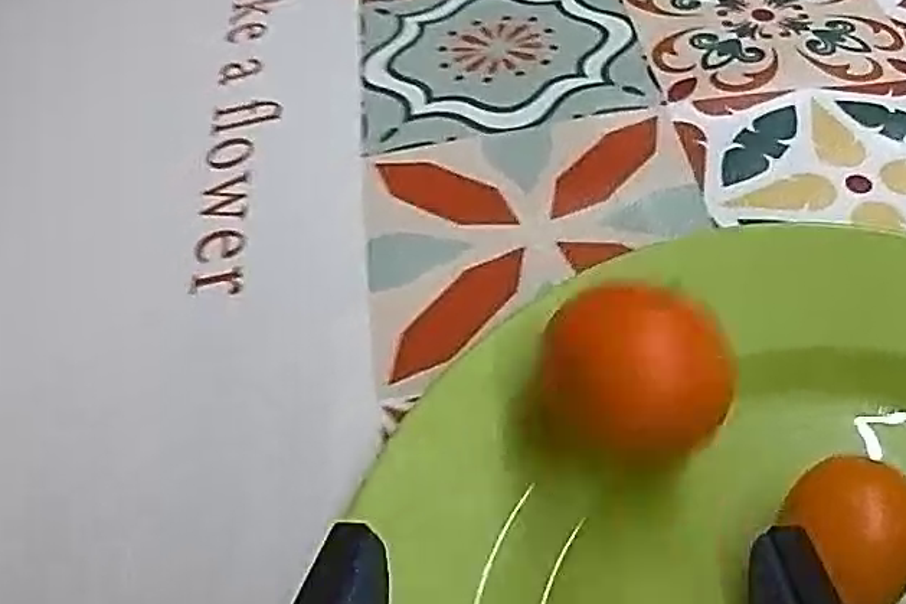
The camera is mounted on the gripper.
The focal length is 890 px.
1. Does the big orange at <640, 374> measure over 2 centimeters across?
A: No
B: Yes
B
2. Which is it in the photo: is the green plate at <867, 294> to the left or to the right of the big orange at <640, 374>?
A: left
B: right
B
